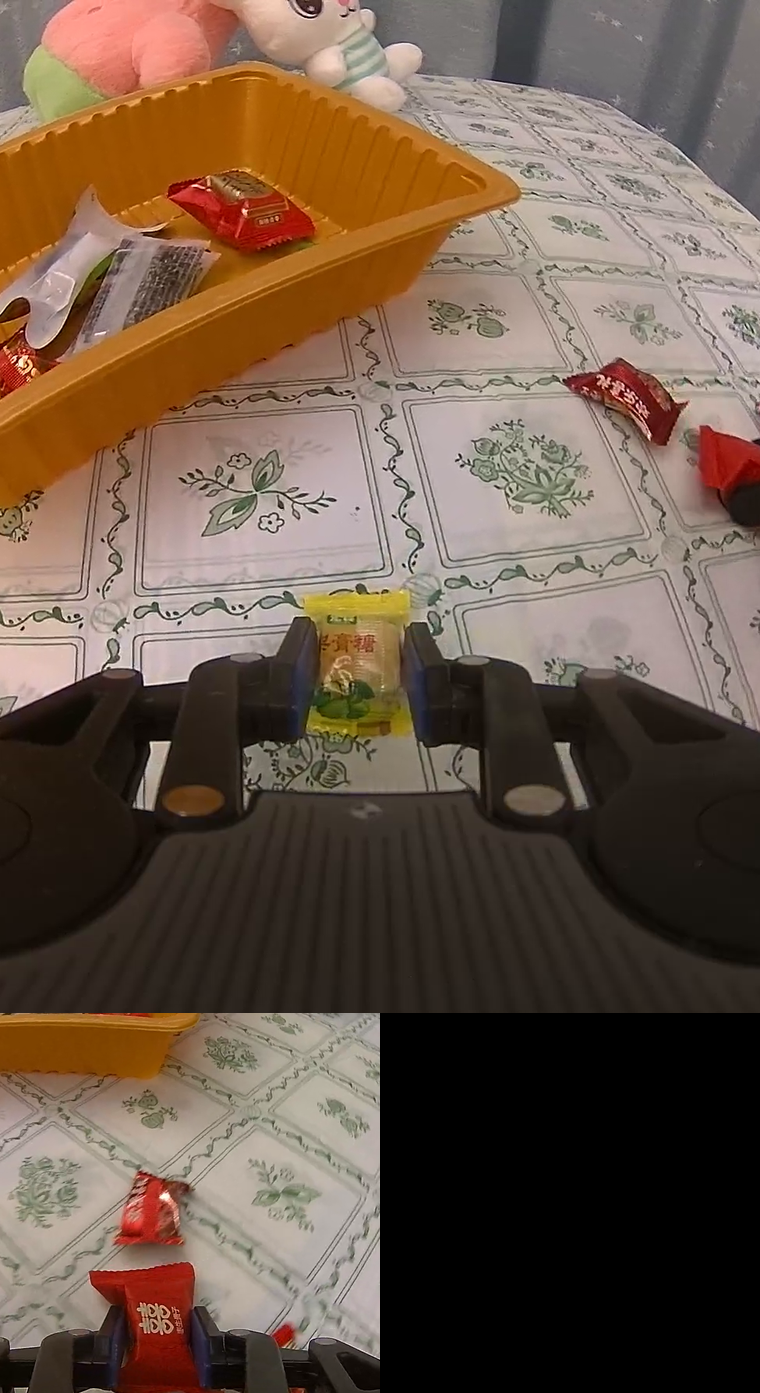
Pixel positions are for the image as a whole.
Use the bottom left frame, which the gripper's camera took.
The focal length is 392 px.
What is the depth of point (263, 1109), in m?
0.248
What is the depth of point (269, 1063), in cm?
27.6
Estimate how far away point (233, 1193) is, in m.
0.212
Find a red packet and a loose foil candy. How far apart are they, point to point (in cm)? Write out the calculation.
Red packet: at (152, 1325), depth ≈ 12.5 cm
Loose foil candy: at (152, 1210), depth ≈ 18.6 cm
Offset across the image ≈ 3.9 cm
Depth offset = 18.6 − 12.5 = 6.1 cm
Straight-line distance = √(offset across the image² + depth offset²) = √(3.9² + 6.1²) = 7.2 cm
